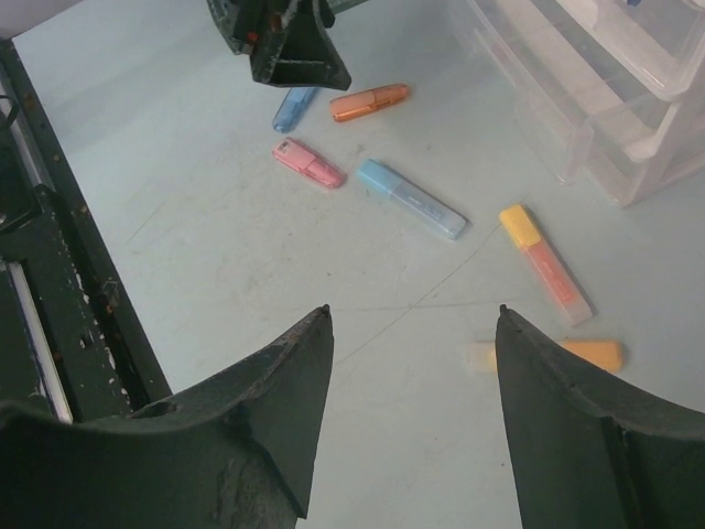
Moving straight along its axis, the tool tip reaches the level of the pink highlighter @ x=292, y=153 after 0.31 m.
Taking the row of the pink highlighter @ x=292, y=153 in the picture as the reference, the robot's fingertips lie below it.
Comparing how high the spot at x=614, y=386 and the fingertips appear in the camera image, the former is lower.
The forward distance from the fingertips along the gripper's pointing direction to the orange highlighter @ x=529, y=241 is 0.19 m.
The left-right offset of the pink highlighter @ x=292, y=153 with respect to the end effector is 0.13 m to the left.
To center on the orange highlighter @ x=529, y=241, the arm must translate right.
